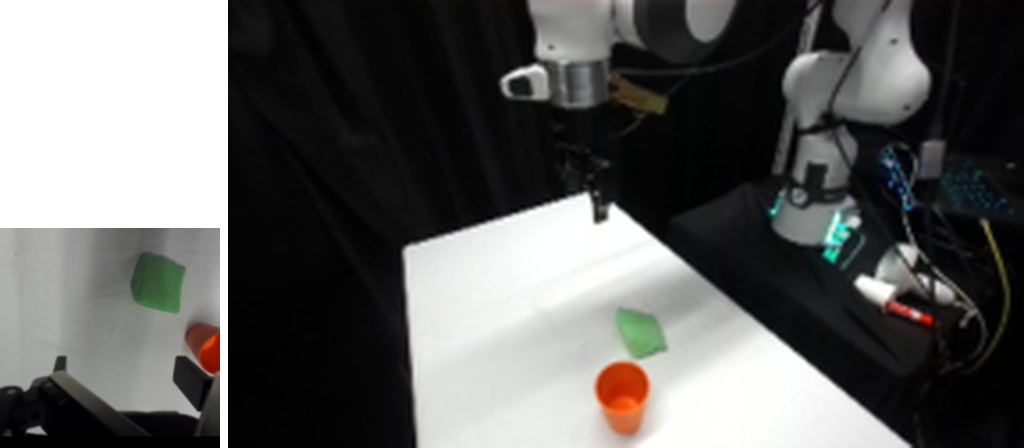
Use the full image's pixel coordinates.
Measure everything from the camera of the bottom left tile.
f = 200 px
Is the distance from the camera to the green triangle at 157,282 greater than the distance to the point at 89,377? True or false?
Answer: false
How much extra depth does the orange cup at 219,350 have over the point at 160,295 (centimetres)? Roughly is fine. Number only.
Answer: 6
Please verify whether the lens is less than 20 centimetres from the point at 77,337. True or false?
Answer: false
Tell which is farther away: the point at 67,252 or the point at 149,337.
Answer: point at 149,337
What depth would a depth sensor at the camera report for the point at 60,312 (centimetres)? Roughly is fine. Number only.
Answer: 41
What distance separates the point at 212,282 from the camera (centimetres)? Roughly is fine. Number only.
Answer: 41
